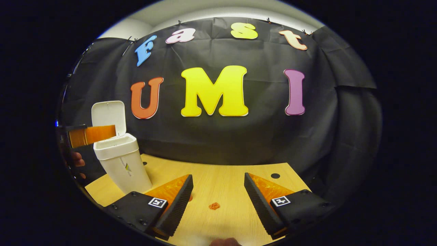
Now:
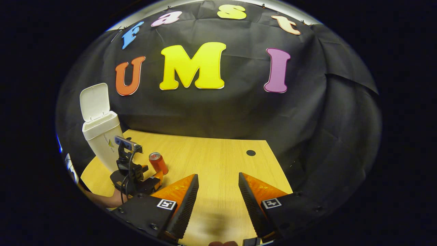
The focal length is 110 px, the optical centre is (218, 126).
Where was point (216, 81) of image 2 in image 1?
[240, 108]
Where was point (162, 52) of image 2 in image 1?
[182, 74]
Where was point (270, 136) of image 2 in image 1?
[292, 158]
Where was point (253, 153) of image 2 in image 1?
[277, 176]
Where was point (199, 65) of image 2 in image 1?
[222, 91]
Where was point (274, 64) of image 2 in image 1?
[292, 86]
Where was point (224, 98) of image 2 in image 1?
[247, 125]
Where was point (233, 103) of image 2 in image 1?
[257, 129]
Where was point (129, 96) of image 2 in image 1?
[147, 119]
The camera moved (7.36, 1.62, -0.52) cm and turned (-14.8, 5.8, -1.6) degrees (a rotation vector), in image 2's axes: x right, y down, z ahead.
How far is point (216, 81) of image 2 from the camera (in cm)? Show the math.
In image 1: (240, 108)
Lens distortion: too large to triangulate
Estimated depth ≈ 52.1 cm
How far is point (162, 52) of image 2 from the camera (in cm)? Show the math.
In image 1: (182, 74)
Lens distortion: too large to triangulate
Estimated depth ≈ 43.5 cm
